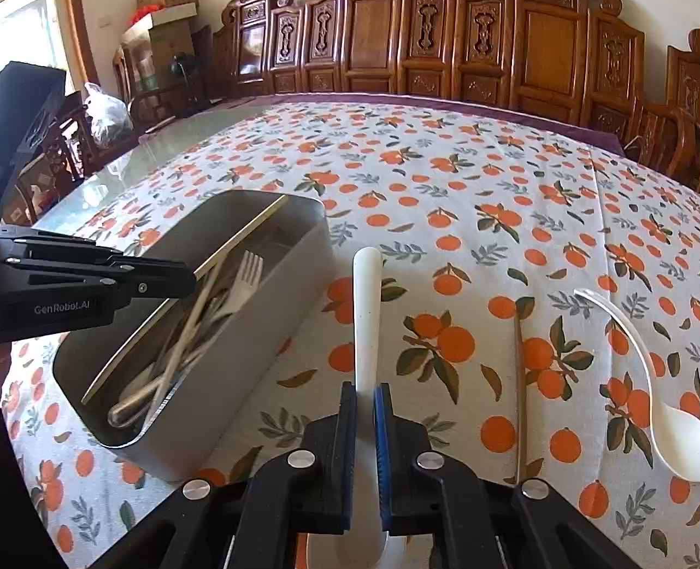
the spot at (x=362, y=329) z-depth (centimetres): 13.9
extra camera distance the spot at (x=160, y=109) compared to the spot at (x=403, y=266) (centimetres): 118.8
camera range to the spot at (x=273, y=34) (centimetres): 132.4
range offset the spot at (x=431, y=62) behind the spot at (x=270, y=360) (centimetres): 85.6
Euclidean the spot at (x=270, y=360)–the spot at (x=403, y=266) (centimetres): 12.2
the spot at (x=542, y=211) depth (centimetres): 30.1
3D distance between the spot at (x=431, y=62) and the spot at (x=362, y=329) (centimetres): 130.2
